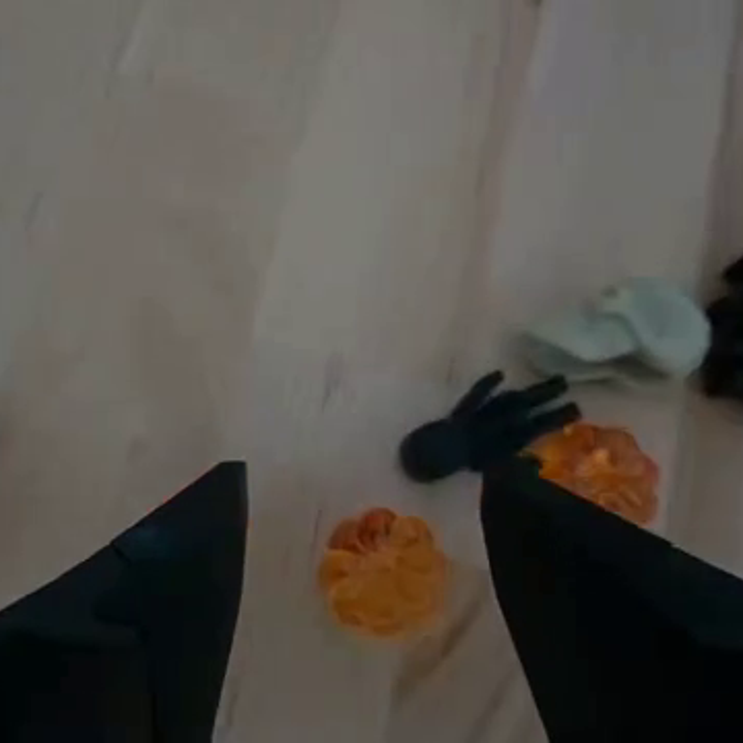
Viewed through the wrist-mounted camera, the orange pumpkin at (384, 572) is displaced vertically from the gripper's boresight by 2.1 centimetres down.
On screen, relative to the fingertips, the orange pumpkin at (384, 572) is lower.
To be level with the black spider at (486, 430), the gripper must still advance 2.0 centimetres.
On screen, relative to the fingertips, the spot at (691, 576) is lower.
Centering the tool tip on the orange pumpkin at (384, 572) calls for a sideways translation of 0.6 centimetres right.
